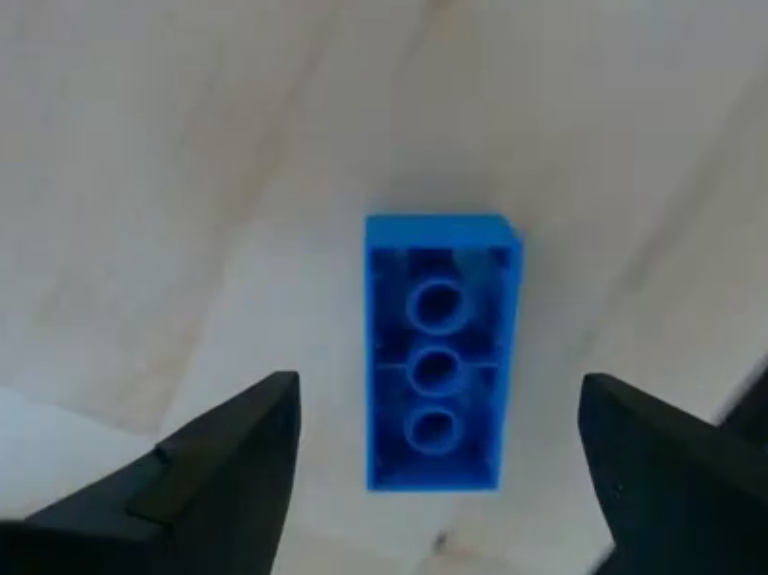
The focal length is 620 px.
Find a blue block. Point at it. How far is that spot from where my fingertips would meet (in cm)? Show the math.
Where the fingertips would meet: pixel (452, 405), depth ≈ 11.0 cm
Blue block: pixel (443, 259), depth ≈ 13.8 cm
Forward = object depth − fingertip depth = 13.8 − 11.0 = 2.8 cm
Right of the fingertips ≈ 0.1 cm
Down from the fingertips ≈ -2.7 cm
Distance = √(forward² + right² + down²) = √(2.8² + 0.1² + (-2.7)²) = 3.9 cm
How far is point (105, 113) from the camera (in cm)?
14.2
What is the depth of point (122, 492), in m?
0.063
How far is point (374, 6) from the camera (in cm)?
13.7
